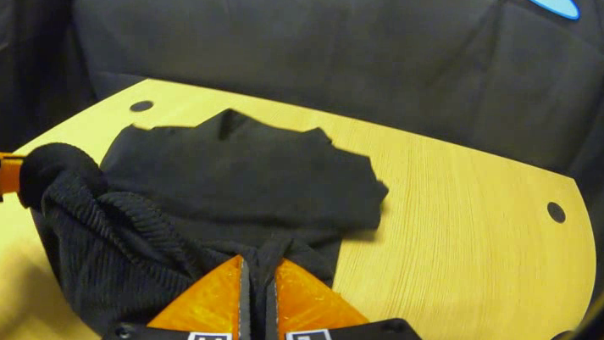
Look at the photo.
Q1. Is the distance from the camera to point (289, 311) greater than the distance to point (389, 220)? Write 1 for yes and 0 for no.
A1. 0

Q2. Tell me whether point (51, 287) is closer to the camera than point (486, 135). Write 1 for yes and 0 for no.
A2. 1

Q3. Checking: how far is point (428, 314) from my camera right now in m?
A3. ~0.21 m.

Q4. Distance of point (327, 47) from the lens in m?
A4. ~0.51 m.

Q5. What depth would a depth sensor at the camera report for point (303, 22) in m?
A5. ~0.50 m.

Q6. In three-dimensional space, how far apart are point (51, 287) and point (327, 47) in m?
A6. ~0.62 m.

